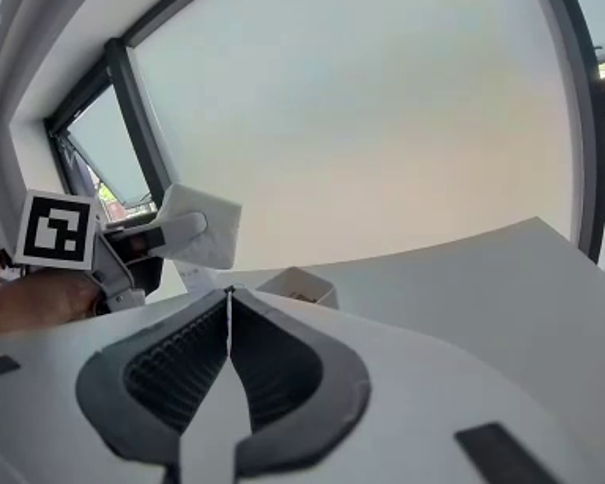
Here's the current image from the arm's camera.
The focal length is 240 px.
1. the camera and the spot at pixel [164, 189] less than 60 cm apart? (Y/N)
N
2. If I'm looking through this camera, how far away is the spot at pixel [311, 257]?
99.0 cm
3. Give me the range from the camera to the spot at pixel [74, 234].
14.3 cm
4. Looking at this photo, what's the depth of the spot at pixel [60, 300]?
14.6 cm
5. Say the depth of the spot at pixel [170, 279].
122.3 cm
